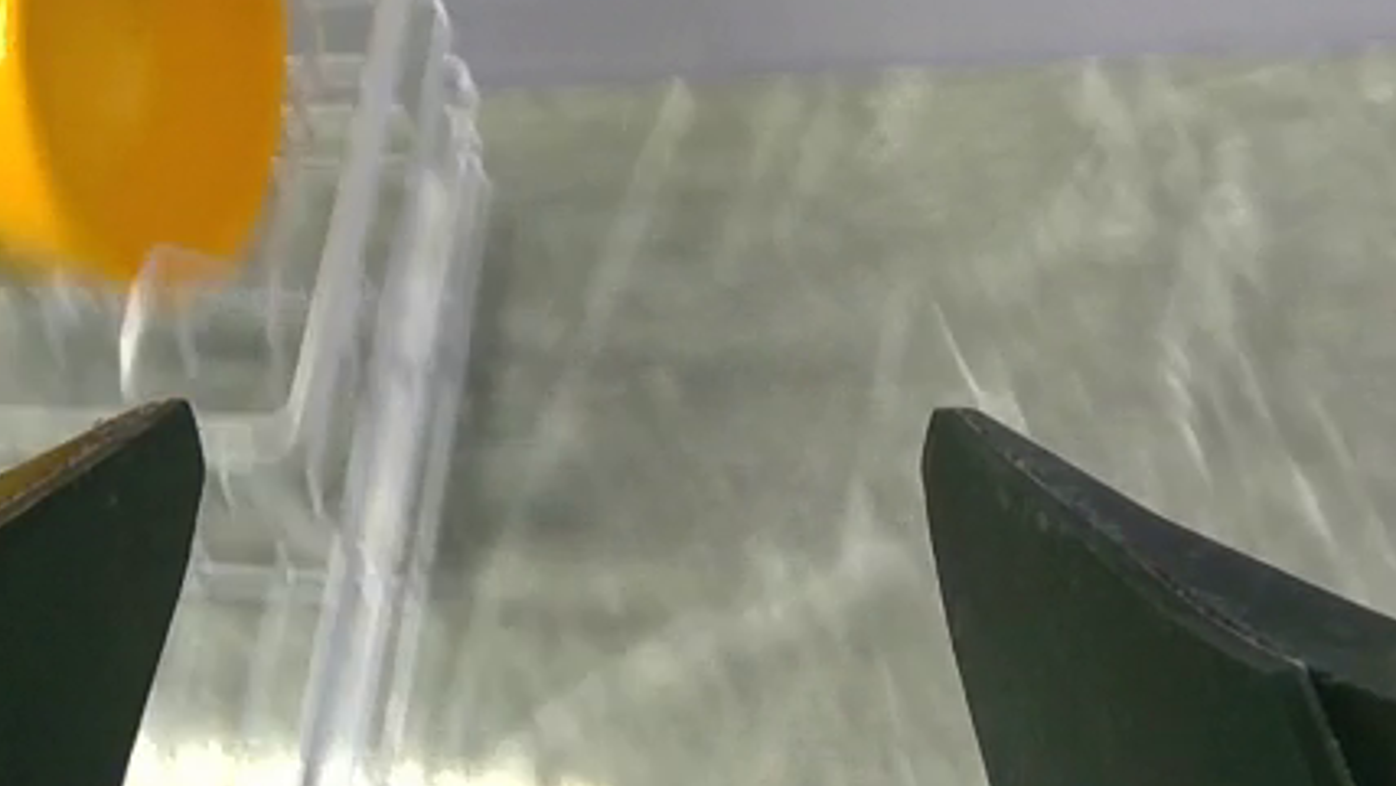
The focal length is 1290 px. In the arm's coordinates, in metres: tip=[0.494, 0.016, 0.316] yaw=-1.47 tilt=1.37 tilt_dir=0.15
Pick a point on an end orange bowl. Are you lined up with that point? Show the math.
End orange bowl: pixel (79, 14)
Going straight down, the gripper lands at: (813, 768)
Gap right in the picture ~ -0.102 m
Gap up in the picture ~ 0.103 m
Picture right, in the arm's axes = (cos(yaw), sin(yaw)) = (cos(-1.47), sin(-1.47)) = (0.101, -0.995)
Picture up, in the arm's axes = (-sin(yaw), cos(yaw)) = (0.995, 0.101)
Move = gap right * picture right + gap up * picture up = -0.102 * (0.101, -0.995) + 0.103 * (0.995, 0.101) = (0.092, 0.112) m
Goal = tip + move = (0.494, 0.016) + (0.092, 0.112) = (0.586, 0.128) m
Length of the move = sqrt(0.092**2 + 0.112**2) = 0.145 m
Lined up (within 0.02 m)? 0.145 >= 0.02, so no
